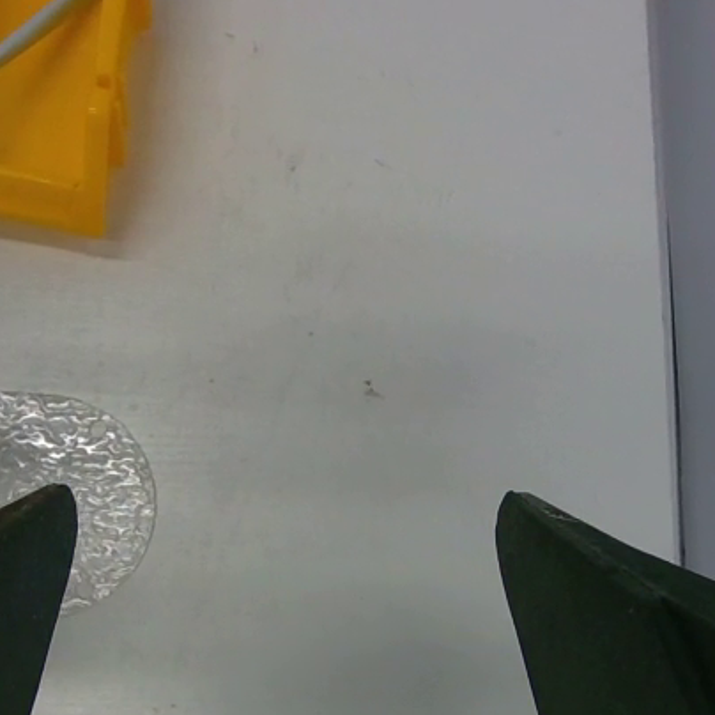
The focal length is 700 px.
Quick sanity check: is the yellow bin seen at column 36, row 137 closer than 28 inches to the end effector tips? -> yes
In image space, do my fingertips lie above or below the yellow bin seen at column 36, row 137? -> below
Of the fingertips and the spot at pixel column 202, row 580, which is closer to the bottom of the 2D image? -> the spot at pixel column 202, row 580
